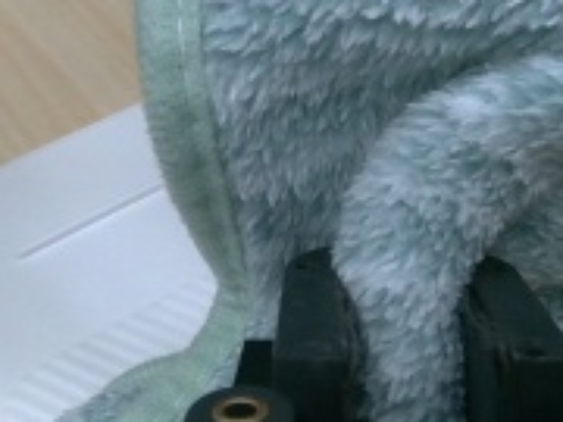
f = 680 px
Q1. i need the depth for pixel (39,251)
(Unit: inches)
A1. 7.8 in

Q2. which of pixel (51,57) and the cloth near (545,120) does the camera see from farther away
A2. Pixel (51,57)

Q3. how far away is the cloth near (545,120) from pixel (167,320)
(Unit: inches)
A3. 4.7 in

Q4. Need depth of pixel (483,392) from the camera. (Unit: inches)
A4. 2.9 in

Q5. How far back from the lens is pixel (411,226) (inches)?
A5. 3.3 in

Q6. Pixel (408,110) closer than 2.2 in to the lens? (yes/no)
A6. No

